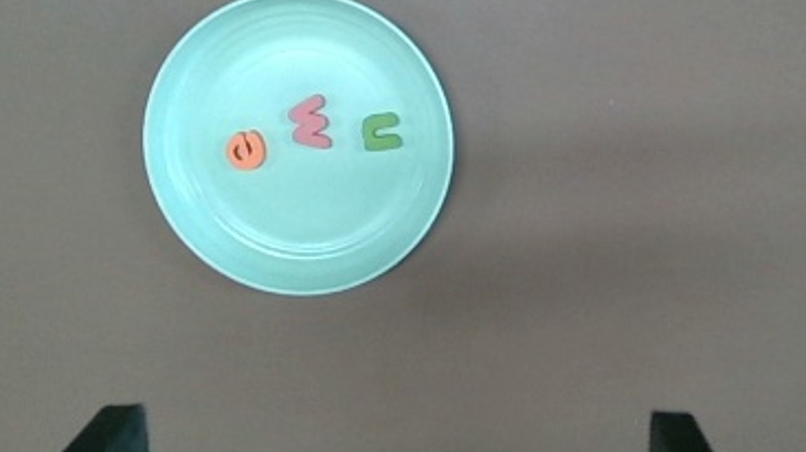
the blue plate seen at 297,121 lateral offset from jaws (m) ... left 0.094
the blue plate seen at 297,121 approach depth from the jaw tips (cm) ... 40.0
